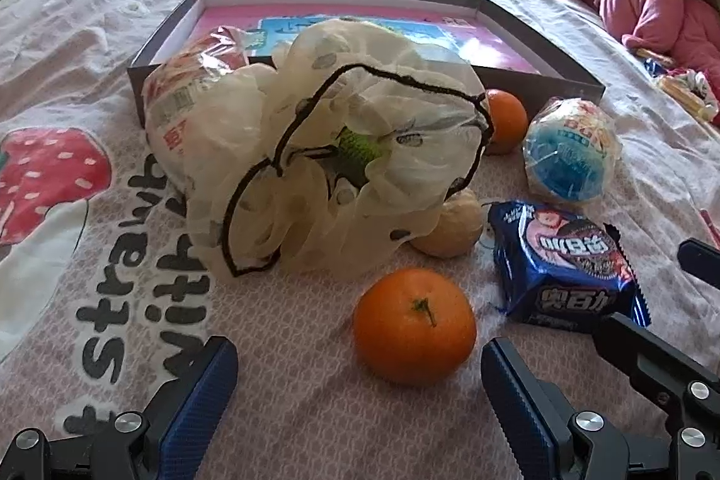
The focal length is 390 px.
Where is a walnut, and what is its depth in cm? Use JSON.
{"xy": [448, 227], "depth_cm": 15.3}
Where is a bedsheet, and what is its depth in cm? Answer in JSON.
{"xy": [307, 438], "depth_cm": 10.8}
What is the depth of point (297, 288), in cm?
14.0
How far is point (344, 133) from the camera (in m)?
0.134
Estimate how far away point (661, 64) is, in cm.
46.8
